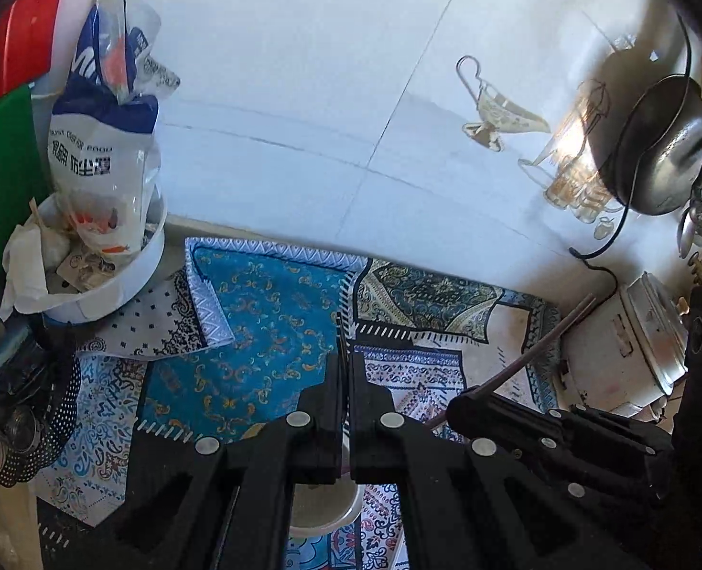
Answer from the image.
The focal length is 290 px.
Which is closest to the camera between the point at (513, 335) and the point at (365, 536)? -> The point at (365, 536).
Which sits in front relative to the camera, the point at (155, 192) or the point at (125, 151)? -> The point at (125, 151).
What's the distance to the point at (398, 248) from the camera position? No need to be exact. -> Around 38 cm.
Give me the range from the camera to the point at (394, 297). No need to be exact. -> Around 42 cm.
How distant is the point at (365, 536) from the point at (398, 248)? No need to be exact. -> Around 34 cm.
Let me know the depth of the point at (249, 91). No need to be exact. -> Around 22 cm.
